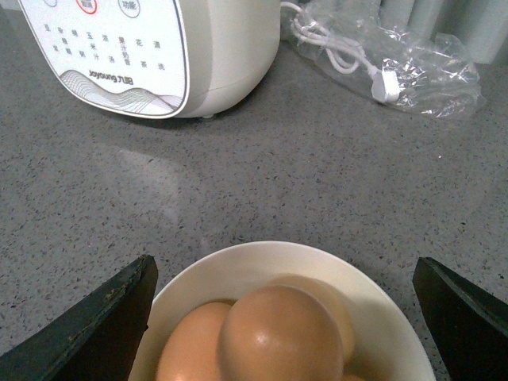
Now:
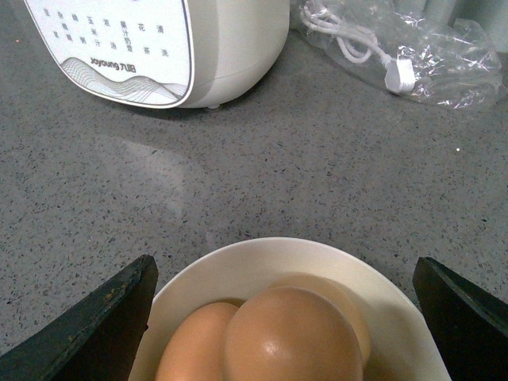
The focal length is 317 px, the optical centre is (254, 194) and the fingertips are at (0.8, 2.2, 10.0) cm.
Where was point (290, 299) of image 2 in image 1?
[279, 295]
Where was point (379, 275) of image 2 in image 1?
[362, 276]
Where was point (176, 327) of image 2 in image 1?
[174, 327]
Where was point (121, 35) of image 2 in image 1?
[119, 50]
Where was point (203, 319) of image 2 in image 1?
[199, 318]
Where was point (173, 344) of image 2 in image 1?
[171, 342]
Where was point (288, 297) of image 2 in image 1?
[277, 293]
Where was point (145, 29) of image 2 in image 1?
[143, 45]
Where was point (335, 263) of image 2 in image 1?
[322, 264]
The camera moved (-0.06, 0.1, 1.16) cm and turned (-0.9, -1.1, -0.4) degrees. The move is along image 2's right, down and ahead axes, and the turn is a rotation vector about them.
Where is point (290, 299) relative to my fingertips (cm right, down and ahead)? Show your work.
Same point in image 1: (279, 295)
Lens distortion: small, but there's too little parallax to triangulate reliably
Depth by eye: about 8.5 cm
Right of the camera = (x - centre x) * depth / focal length = (290 - 254) * 8.5 / 317 = 1.0 cm
Down from the camera = (y - centre y) * depth / focal length = (299 - 194) * 8.5 / 317 = 2.8 cm
From the fingertips = (right, down, depth) - fingertips = (1.0, 2.8, 8.5) - (0.8, 2.2, 10.0) = (0.2, 0.6, -1.5) cm
Between the fingers? yes
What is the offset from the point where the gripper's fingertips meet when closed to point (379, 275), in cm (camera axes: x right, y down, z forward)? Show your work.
Same point in image 1: (362, 276)
Lens distortion: small
Without the rotation = (362, 276) rotated by (0.9, 1.1, 0.4) degrees = (368, 272)
Parallax in x = 368 - 379 = -11 px
Pixels from centre = 368 - 254 = 114 px
Depth = (focal length * move right - pixels from centre * move ahead) / parallax = (317 * (-0.06) - 114 * 1.16) / (-11) = (-19.02 - 132.24) / (-11) = -151.26 / (-11) = 13.8 cm
Right of the camera = (x - centre x) * depth / focal length = (379 - 254) * 13.8 / 317 = 5.4 cm
Down from the camera = (y - centre y) * depth / focal length = (275 - 194) * 13.8 / 317 = 3.5 cm
From the fingertips = (right, down, depth) - fingertips = (5.4, 3.5, 13.8) - (0.8, 2.2, 10.0) = (4.6, 1.3, 3.8) cm
Between the fingers? no
